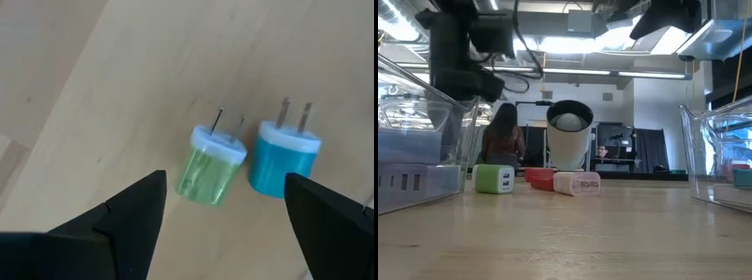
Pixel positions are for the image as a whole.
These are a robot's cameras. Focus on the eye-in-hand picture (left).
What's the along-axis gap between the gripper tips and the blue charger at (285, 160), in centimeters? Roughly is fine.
2 centimeters
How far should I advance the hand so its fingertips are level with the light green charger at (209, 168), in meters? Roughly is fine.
0.02 meters
